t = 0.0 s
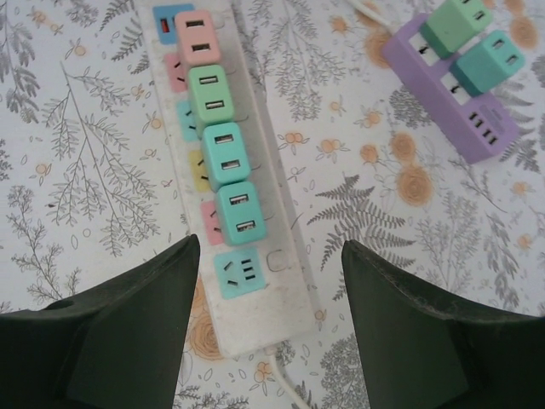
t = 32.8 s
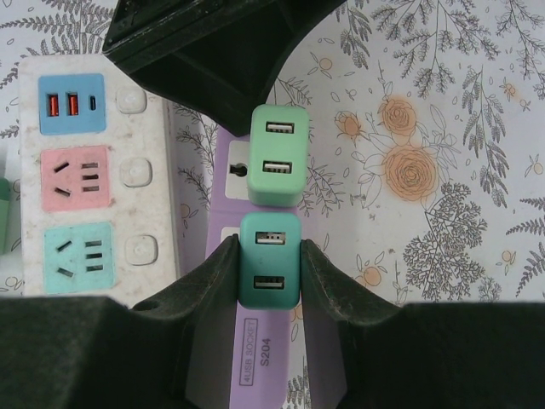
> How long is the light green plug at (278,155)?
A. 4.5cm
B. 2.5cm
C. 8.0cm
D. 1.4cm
A.
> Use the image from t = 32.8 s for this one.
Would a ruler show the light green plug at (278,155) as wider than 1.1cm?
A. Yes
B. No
A.
